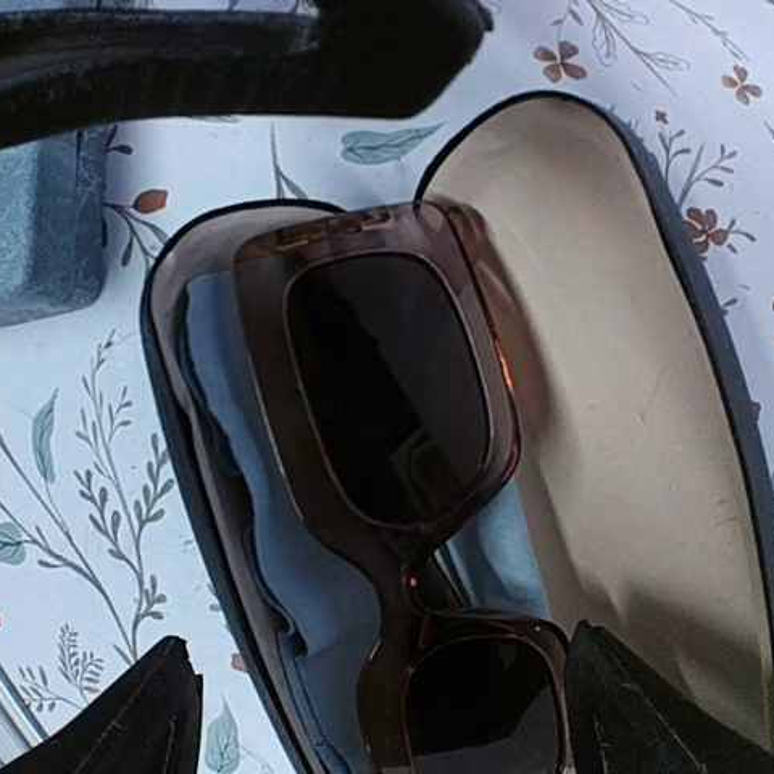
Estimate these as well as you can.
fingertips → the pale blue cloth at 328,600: 17 millimetres
